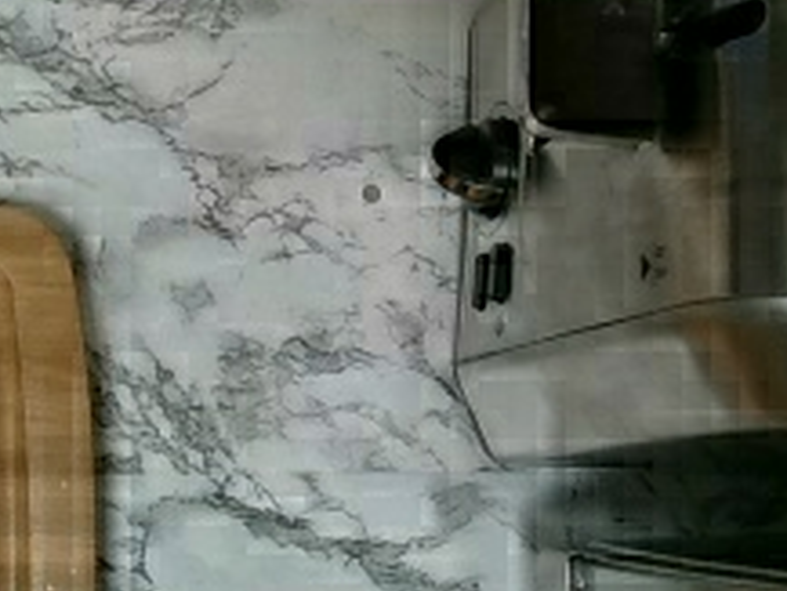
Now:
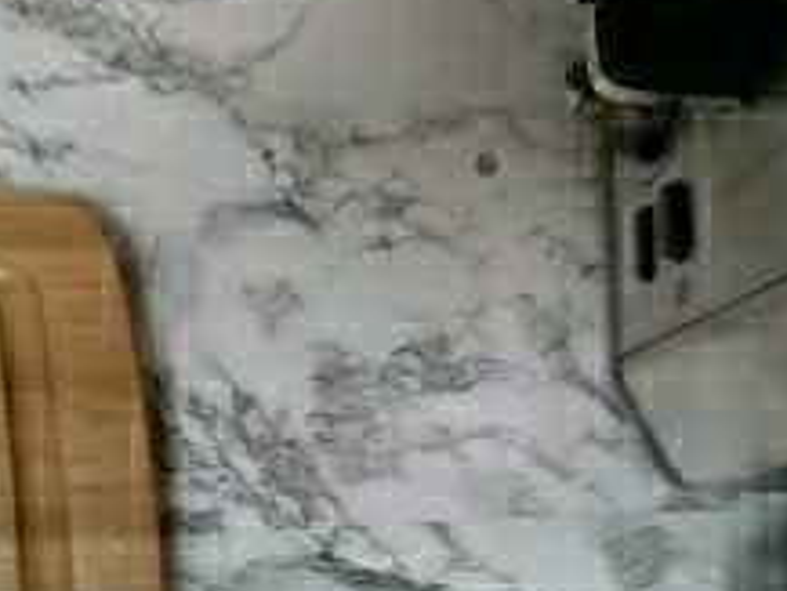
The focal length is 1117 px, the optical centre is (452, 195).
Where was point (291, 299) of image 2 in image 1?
[207, 295]
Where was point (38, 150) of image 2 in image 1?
[9, 165]
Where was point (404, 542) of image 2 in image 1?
[280, 486]
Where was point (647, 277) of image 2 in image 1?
[479, 307]
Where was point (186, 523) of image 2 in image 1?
[114, 466]
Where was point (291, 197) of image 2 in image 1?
[213, 213]
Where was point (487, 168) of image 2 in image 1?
[371, 196]
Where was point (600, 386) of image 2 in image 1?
[443, 374]
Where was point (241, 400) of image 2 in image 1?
[162, 374]
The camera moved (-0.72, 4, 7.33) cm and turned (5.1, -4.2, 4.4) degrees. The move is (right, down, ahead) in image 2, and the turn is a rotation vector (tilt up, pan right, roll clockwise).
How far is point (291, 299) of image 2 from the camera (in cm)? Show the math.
In image 1: (207, 295)
Lens distortion: small
Corrected for the turn = (207, 295) rotated by (-5.1, 4.2, -4.4) degrees = (301, 410)
Shift in y = 410 - 299 = 111 px
Pixels from centre = 410 - 195 = 215 px
Depth = (focal length * move down - pixels from centre * move ahead) / shift = (1117 * 4 - 215 * 7.33) / 111 = (4468 - 1575.95) / 111 = 2892.05 / 111 = 26.1 cm
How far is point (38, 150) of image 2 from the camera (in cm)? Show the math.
In image 1: (9, 165)
Lens distortion: small
Corrected for the turn = (9, 165) rotated by (-5.1, 4.2, -4.4) degrees = (103, 294)
Shift in y = 294 - 150 = 144 px
Pixels from centre = 294 - 195 = 99 px
Depth = (focal length * move down - pixels from centre * move ahead) / shift = (1117 * 4 - 99 * 7.33) / 144 = (4468 - 725.67) / 144 = 3742.33 / 144 = 26.0 cm
